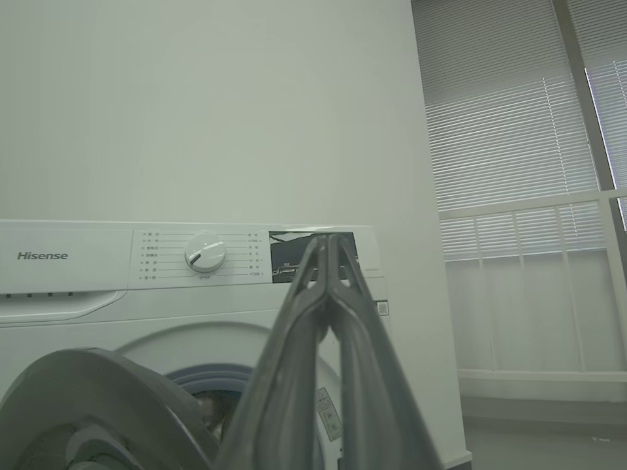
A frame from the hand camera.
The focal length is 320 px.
Prompt: Tell me the distance from the viewpoint to point (415, 125). In m, please. Digits only.
Response: 1.43

Prompt: Tell me the distance from the viewpoint to point (228, 52). In m, please. Digits only.
Response: 1.18

Prompt: Tell me the distance from the viewpoint to point (452, 358). In m, please. Digits only.
Response: 1.26

Prompt: Tell me the distance from the viewpoint to point (157, 340). In m, please. Digits only.
Response: 0.45

Prompt: Tell me the distance from the viewpoint to point (439, 401). In m, please. Digits only.
Response: 1.21

Prompt: Tell me the distance from the viewpoint to point (356, 74). In m, please. Digits only.
Response: 1.36

Prompt: Camera distance of point (213, 100) (m)? Digits only.
Response: 1.12

Prompt: How long would a straight line from point (213, 100) to point (356, 74) be (m)? Digits only.
Response: 0.63

